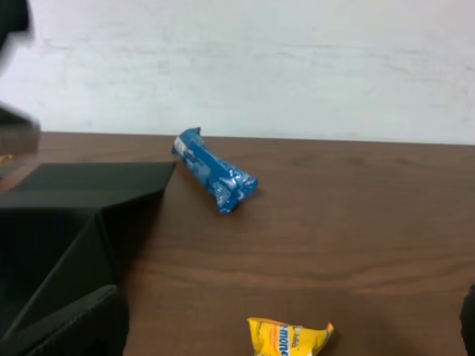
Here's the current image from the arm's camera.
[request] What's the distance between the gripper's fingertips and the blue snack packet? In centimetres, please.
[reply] roughly 33.7cm
